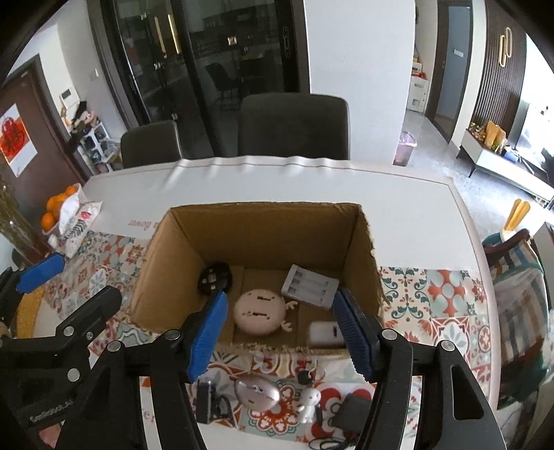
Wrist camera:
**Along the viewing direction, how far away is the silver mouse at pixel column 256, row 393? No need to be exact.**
Around 22 cm

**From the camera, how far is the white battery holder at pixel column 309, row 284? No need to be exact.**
Around 30 cm

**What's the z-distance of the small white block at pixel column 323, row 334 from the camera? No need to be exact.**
Around 23 cm

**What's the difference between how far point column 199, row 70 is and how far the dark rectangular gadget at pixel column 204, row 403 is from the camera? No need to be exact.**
Around 85 cm

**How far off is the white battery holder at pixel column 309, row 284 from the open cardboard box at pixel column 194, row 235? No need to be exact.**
Around 18 cm

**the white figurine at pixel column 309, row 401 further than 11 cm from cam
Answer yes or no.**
Yes

